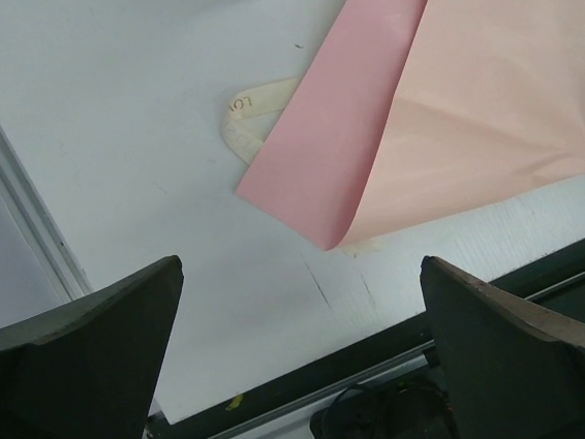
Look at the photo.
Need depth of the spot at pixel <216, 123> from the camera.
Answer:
I'd estimate 37.7 cm.
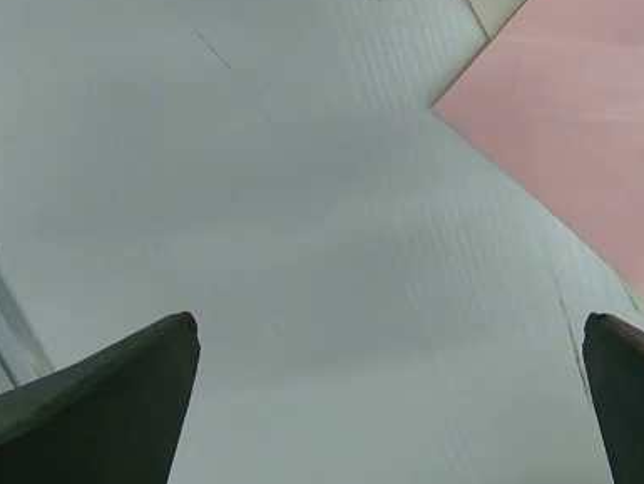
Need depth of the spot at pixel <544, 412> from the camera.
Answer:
I'd estimate 25.5 cm.
